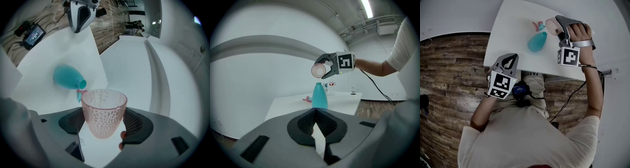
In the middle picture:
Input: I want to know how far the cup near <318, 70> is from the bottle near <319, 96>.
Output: 13 centimeters
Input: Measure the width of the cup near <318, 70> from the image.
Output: 8 centimeters
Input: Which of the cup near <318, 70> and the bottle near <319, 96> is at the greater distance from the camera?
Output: The cup
